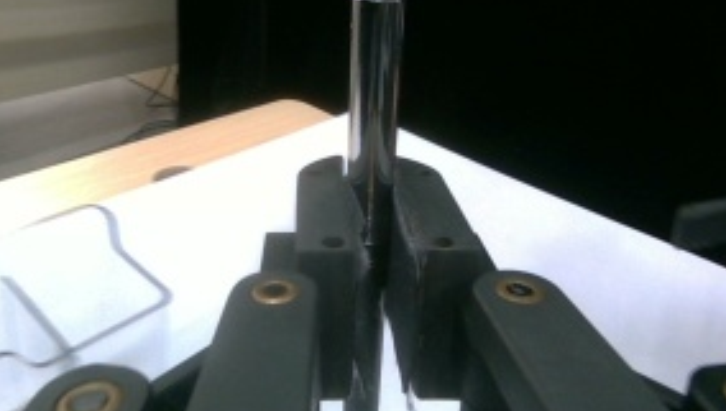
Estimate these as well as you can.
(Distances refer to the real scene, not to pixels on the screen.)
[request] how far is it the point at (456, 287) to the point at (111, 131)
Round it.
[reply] Approximately 78 inches.
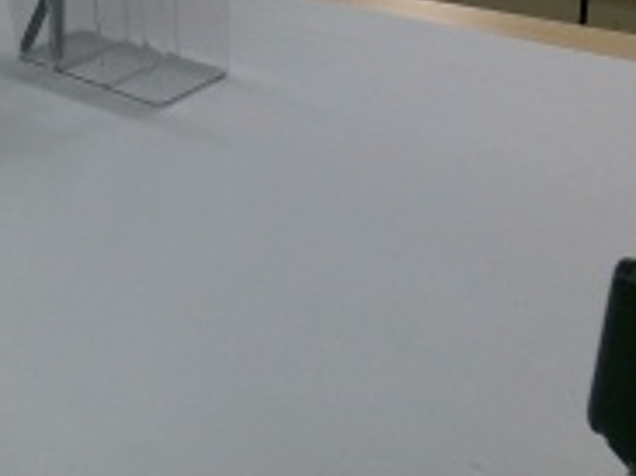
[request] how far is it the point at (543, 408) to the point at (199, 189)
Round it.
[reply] Approximately 6 inches.
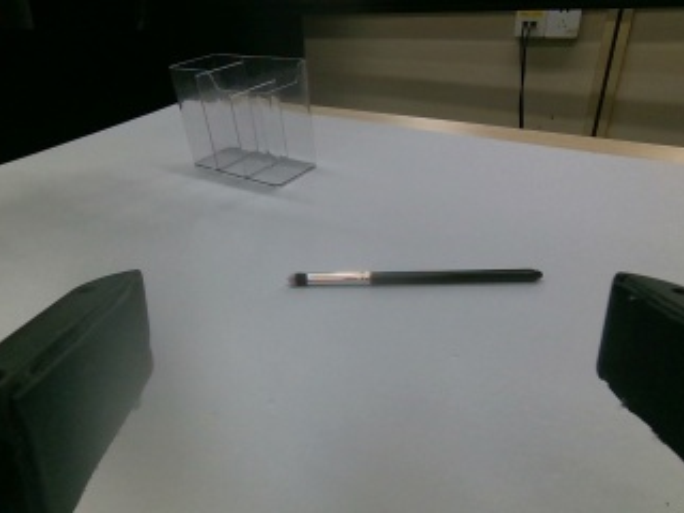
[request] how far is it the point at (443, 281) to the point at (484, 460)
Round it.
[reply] Approximately 5 inches.
